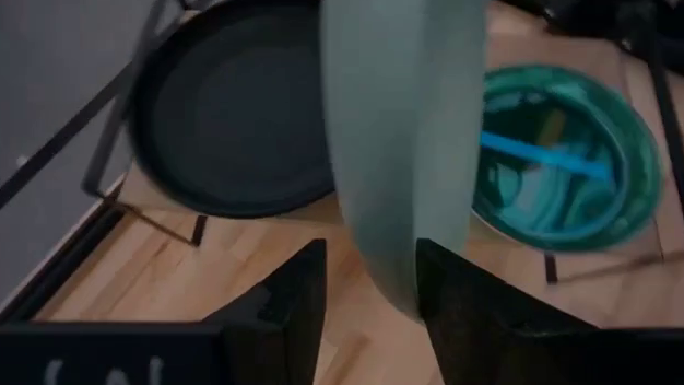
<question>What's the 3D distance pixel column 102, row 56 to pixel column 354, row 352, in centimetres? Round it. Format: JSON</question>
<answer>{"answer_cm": 168}</answer>
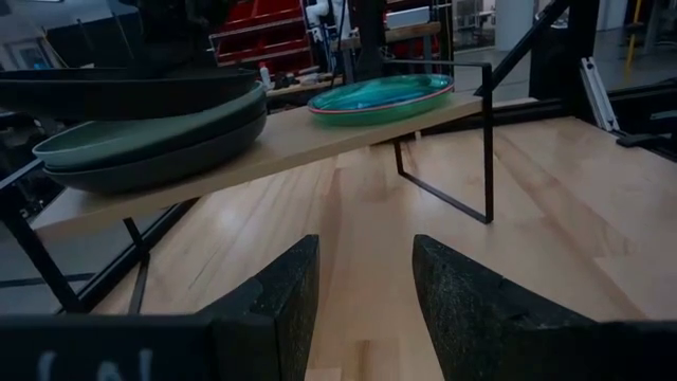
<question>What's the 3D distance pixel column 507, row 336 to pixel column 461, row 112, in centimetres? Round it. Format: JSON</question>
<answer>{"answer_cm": 30}</answer>
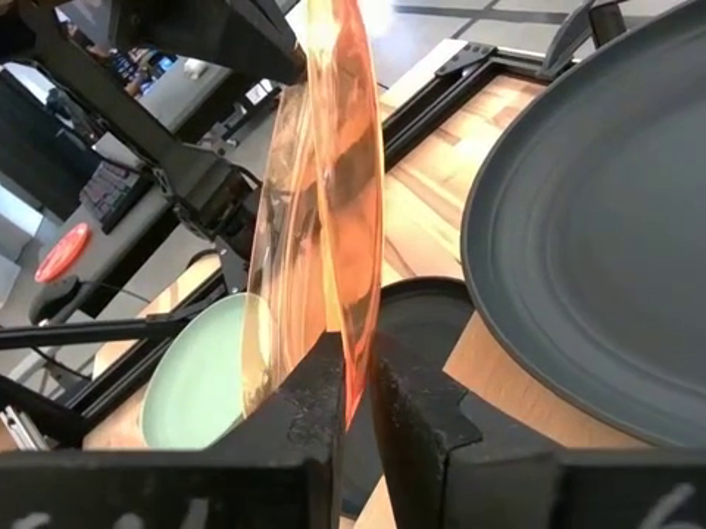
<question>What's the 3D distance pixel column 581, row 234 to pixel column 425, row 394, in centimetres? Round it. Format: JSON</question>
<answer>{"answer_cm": 15}</answer>
